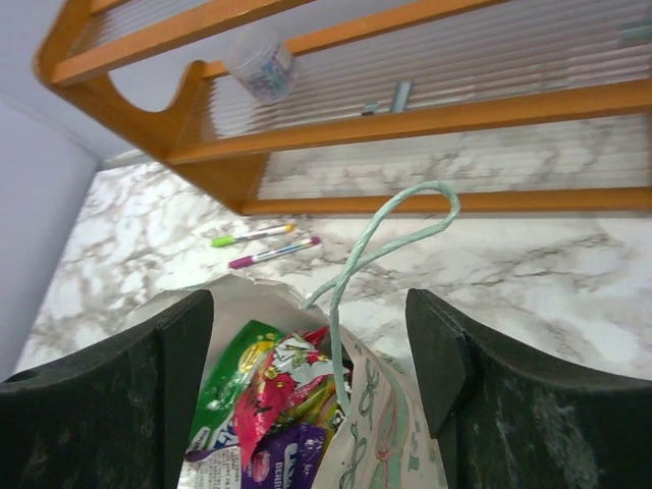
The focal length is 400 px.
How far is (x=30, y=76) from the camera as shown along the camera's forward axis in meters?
0.683

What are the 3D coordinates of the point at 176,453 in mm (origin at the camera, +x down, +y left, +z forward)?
(58, 42, 111)

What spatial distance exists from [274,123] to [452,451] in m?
0.363

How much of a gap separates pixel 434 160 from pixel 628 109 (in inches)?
9.53

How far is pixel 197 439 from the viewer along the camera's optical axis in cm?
30.4

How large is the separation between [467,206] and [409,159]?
11.5cm

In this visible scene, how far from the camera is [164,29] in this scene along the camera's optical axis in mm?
282

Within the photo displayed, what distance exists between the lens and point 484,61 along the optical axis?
0.314m

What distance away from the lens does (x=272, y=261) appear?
541 mm

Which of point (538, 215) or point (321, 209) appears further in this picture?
point (321, 209)

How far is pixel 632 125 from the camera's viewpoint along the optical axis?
38.5 centimetres

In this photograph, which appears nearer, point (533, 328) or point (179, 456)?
point (179, 456)

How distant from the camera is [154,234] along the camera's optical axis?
69.3 cm

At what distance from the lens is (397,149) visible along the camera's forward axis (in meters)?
0.510

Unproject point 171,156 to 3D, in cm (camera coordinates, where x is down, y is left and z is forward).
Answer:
(-10.4, 18.0, 46.0)

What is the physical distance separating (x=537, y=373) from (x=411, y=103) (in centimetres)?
29.4

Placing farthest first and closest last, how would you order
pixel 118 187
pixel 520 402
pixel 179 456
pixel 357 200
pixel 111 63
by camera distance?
pixel 118 187, pixel 357 200, pixel 111 63, pixel 179 456, pixel 520 402

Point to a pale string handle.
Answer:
(382,239)
